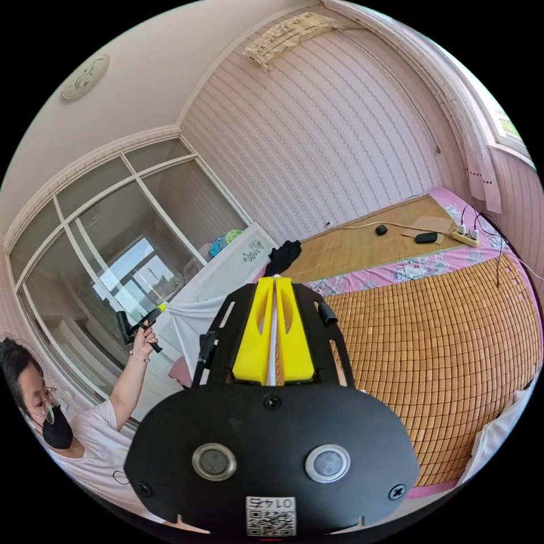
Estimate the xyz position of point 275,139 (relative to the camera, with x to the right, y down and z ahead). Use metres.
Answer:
(0.026, -1.420, 1.296)

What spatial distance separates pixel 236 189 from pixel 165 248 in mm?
1179

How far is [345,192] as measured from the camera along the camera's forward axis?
1366 mm

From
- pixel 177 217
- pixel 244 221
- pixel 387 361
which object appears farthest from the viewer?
pixel 244 221

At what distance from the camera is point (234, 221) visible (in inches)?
82.33

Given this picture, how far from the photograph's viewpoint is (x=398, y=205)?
1097 mm

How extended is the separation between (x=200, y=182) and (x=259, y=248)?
1240mm

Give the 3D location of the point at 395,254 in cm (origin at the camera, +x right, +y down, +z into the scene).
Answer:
(74.4, -13.4, 79.0)

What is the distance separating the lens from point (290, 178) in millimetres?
1535

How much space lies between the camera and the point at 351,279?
910 mm

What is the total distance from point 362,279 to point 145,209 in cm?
212.3

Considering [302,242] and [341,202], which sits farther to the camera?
[302,242]

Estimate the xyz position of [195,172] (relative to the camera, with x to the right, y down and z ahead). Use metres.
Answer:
(-1.055, -1.422, 1.761)

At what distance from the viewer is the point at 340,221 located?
5.238ft

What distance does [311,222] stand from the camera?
178.1 centimetres

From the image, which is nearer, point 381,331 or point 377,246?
point 381,331

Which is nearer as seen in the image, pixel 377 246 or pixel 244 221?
pixel 377 246

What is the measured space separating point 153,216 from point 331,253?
1.876 m

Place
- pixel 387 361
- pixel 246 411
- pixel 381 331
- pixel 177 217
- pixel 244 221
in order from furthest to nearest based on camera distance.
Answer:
pixel 244 221, pixel 177 217, pixel 381 331, pixel 387 361, pixel 246 411

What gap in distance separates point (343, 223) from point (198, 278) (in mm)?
1584

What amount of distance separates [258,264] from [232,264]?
33.5cm

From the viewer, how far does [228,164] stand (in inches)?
66.81

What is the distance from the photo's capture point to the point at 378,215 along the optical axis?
1.215 m
